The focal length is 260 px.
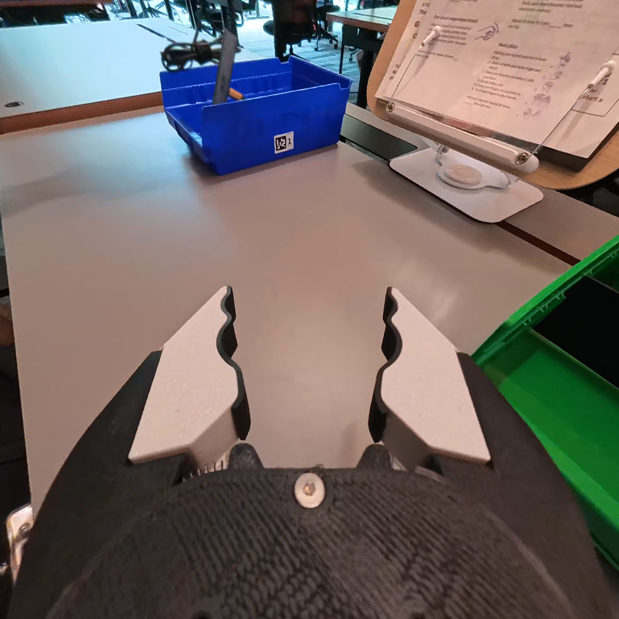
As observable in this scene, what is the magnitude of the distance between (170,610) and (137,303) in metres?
0.308

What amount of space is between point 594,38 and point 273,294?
1.323 feet

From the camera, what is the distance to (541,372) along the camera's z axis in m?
0.247

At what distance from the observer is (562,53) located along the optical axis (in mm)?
265

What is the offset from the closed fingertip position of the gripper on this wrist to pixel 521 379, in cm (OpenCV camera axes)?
(19.8, 8.0, 9.0)

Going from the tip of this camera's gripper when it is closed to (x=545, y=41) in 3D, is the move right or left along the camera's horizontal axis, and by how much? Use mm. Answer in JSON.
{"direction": "right", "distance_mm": 247}

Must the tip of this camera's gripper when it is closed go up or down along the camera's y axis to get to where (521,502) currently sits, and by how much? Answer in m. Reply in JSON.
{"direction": "down", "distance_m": 0.053}

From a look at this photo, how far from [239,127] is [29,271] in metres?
0.346

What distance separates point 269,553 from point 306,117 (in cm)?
56.5

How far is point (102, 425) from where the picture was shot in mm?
65

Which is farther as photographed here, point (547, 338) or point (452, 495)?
point (547, 338)

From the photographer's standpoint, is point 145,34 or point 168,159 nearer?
point 168,159

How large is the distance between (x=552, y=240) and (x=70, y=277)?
0.634 meters

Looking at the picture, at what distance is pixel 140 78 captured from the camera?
697 mm

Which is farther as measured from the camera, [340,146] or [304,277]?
[340,146]

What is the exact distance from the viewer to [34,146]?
0.504 m

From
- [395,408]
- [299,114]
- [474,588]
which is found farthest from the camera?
[299,114]

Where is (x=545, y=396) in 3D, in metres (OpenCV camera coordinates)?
(0.213, 0.078, 0.234)

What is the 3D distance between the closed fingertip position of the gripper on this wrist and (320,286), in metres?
0.159

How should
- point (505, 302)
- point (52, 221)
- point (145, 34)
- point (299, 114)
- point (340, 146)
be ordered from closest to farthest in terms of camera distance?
point (505, 302) → point (52, 221) → point (299, 114) → point (340, 146) → point (145, 34)

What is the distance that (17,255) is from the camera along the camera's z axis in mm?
328

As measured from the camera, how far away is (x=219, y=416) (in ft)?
0.219

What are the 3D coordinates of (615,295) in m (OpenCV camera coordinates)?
(0.244, -0.011, 0.206)

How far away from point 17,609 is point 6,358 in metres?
0.406

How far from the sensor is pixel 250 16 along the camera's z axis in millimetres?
4164

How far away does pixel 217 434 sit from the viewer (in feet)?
0.218

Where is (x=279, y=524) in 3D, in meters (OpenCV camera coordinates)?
(-0.005, 0.037, 0.045)
